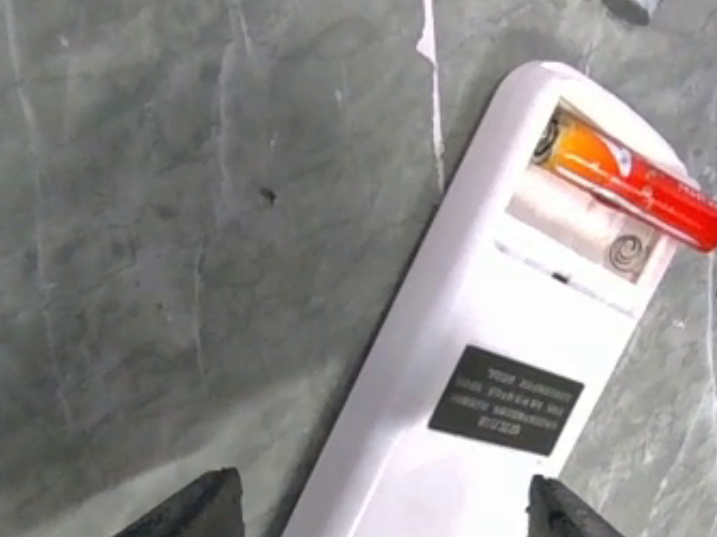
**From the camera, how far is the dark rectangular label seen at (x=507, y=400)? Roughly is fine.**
about 18cm

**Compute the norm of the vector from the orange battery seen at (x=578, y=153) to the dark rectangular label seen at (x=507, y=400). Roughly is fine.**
about 5cm

